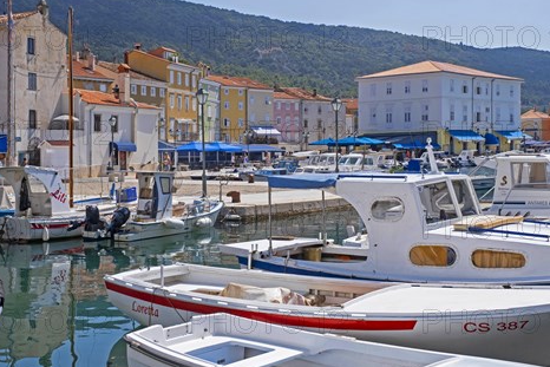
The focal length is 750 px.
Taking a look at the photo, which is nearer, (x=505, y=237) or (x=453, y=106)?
(x=505, y=237)

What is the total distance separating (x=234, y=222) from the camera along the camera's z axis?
30.9 meters

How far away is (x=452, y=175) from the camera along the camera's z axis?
45.0 feet

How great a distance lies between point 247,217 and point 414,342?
72.1ft

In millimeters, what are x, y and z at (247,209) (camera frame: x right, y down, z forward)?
(-1162, 1090, 31755)

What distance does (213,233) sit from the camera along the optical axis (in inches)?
1126

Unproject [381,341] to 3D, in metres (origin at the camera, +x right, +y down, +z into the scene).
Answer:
(1.39, 2.06, 9.83)

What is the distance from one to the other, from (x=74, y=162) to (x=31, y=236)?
25.4 m

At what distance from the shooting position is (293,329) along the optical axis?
9.36 meters

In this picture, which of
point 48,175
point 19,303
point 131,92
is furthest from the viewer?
point 131,92

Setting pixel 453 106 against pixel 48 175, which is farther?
pixel 453 106

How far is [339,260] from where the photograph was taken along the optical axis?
13.8 m

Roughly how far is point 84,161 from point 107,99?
5920mm

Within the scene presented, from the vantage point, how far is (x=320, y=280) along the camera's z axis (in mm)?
11913

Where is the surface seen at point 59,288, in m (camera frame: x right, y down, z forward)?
(-5.13, 2.50, 18.22)

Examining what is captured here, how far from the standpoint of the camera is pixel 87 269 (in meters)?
21.0

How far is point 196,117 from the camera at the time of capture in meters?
74.1

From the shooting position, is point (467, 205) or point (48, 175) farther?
point (48, 175)

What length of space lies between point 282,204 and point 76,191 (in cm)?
1234

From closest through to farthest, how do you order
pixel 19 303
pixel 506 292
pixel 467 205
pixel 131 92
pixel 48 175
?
pixel 506 292 → pixel 467 205 → pixel 19 303 → pixel 48 175 → pixel 131 92

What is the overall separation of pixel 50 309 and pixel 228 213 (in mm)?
15850

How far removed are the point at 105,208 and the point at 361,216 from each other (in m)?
17.1

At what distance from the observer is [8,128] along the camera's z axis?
37852 mm
